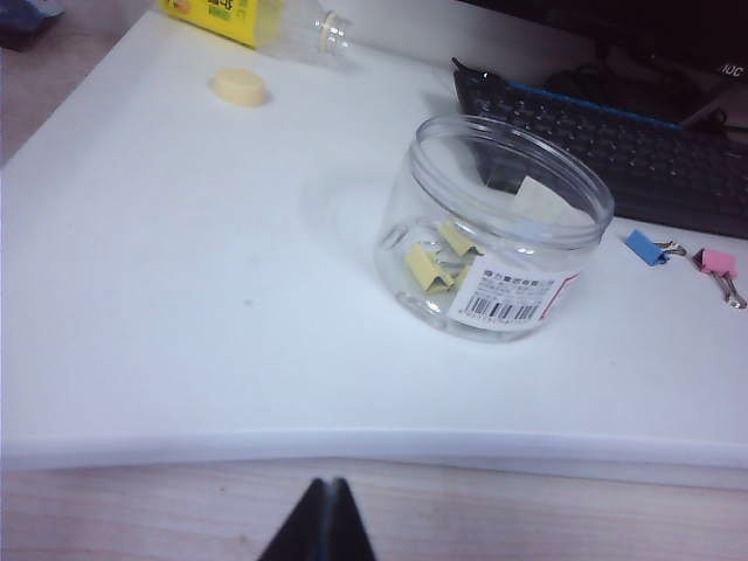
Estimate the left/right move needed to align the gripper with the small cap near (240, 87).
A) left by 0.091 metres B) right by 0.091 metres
A)
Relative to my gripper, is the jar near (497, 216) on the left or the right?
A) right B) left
A)
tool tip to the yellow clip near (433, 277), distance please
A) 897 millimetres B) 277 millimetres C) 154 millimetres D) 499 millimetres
C)
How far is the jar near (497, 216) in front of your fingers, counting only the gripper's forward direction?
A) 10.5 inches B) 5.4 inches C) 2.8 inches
B)
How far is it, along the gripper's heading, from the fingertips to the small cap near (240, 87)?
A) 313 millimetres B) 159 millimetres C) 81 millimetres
A)
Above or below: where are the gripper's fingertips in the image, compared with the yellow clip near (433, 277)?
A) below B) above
A)
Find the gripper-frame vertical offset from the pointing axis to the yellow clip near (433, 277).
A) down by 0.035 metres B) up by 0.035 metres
A)
